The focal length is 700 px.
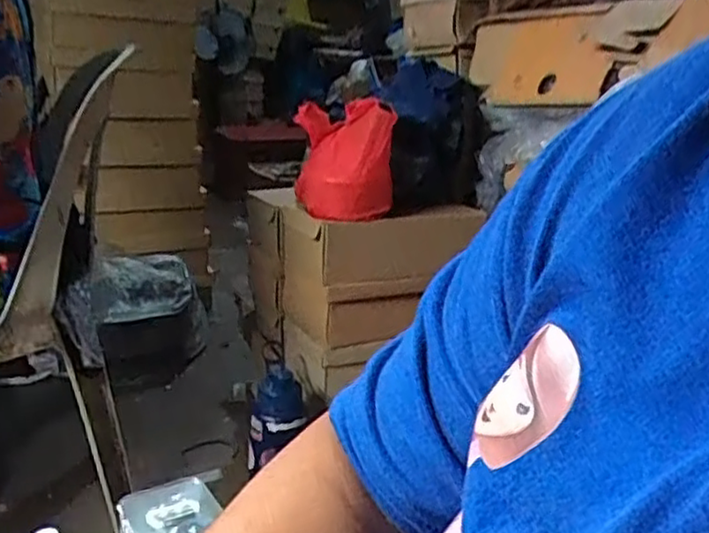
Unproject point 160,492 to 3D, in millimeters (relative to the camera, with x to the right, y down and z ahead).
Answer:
(-241, 281, 874)

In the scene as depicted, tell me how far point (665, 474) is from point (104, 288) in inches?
61.21

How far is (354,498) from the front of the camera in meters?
0.32

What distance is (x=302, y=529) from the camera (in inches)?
11.98

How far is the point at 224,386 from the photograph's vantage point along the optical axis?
1608 millimetres

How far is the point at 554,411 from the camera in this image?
0.20 meters

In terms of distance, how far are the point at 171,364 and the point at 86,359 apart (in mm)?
572

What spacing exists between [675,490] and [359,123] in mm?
965

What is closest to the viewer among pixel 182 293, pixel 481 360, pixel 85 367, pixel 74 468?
pixel 481 360

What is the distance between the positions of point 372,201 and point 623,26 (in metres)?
0.43

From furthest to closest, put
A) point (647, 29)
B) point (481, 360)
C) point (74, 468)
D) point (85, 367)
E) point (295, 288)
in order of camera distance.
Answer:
point (74, 468) > point (295, 288) > point (85, 367) > point (647, 29) > point (481, 360)

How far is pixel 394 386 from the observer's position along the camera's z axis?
1.003ft

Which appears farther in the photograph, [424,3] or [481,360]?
[424,3]

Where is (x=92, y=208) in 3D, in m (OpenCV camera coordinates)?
(-0.662, -0.146, 1.773)

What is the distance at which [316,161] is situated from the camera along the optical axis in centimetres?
110.7

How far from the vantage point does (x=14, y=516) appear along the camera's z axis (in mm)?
1252

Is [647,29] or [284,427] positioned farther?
[284,427]

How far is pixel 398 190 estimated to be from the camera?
113.6 centimetres

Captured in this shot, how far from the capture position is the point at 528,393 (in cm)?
20.9

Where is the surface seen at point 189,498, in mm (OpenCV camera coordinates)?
(-207, 290, 879)

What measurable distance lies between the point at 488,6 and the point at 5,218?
33.69 inches

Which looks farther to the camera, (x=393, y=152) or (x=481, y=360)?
(x=393, y=152)

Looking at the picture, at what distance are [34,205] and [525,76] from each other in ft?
2.36
